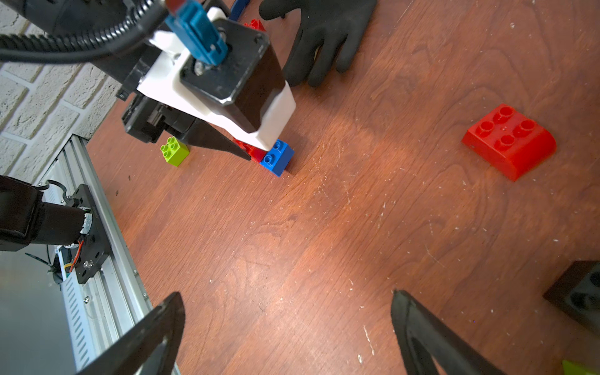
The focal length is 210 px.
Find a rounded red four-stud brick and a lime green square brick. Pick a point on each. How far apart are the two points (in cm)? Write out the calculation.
Rounded red four-stud brick: pixel (510, 141), depth ≈ 15.7 cm
Lime green square brick: pixel (174, 150), depth ≈ 32.3 cm
Difference in the image plane ≈ 34.1 cm
Depth difference = 32.3 − 15.7 = 16.6 cm
Total distance = √(difference in the image plane² + depth difference²) = √(34.1² + 16.6²) = 37.9 cm
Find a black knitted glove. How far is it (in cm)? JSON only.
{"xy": [324, 39], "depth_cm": 26.2}
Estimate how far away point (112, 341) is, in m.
0.283
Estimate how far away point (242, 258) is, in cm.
24.2
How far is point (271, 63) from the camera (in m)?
0.088
